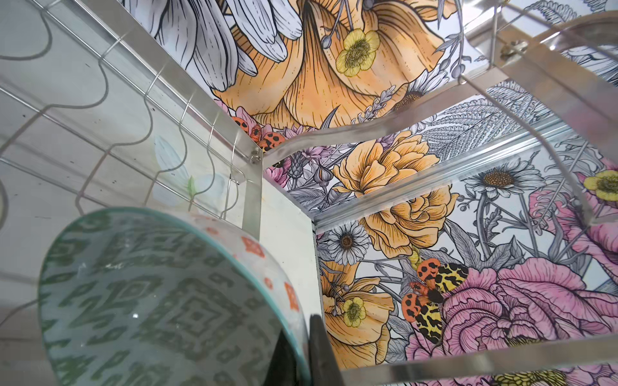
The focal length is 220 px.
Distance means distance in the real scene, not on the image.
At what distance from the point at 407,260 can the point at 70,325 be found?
0.54 metres

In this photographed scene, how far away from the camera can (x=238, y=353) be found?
0.399ft

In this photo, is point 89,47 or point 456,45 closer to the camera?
point 89,47

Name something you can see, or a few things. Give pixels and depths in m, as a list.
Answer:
- green diamond-patterned bowl [150,301]: 0.118 m

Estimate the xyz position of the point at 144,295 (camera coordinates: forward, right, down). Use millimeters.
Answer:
(116, -85, 45)

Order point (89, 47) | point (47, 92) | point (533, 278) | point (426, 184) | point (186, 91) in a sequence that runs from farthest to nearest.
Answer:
point (426, 184), point (533, 278), point (186, 91), point (89, 47), point (47, 92)

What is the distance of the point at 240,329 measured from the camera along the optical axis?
0.12m

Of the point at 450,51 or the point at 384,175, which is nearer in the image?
the point at 450,51

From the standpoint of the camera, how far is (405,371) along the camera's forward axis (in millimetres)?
130

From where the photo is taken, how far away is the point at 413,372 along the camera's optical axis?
128 millimetres

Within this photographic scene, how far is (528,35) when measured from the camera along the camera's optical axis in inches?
6.92

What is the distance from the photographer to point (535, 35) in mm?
174

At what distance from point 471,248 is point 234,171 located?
48.5 cm

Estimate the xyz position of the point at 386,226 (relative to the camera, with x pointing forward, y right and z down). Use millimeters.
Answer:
(561, 218, 54)

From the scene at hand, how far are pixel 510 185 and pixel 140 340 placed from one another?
0.64 metres

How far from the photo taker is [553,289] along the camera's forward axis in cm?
36.5

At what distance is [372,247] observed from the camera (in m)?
0.56

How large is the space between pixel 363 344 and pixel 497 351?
1.389 feet
